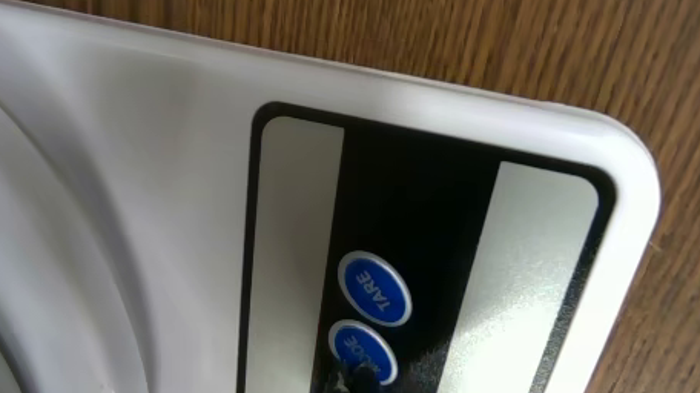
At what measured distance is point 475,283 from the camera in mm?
79

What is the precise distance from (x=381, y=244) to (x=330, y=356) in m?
0.026

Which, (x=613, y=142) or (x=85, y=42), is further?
(x=85, y=42)

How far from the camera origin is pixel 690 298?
0.273 ft

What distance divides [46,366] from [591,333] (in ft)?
0.324

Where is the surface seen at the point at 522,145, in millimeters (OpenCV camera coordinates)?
(24, -7, 70)

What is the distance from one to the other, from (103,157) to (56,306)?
0.095ft

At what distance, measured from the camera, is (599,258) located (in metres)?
0.072

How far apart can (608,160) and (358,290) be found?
44mm

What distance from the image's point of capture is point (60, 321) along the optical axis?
9.2cm

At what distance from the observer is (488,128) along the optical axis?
0.071 meters

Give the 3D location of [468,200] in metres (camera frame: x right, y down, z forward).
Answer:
(0.018, 0.001, 0.075)

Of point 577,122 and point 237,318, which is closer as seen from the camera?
point 577,122

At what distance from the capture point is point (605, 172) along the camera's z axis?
68 millimetres

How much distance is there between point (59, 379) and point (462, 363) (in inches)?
3.03

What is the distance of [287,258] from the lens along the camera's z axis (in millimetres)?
87

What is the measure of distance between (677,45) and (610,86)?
0.010 metres

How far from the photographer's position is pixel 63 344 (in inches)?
3.67

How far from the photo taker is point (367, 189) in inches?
3.11

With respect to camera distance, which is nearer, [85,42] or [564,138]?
[564,138]

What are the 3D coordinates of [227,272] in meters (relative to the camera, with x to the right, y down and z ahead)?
(-0.022, 0.014, 0.092)
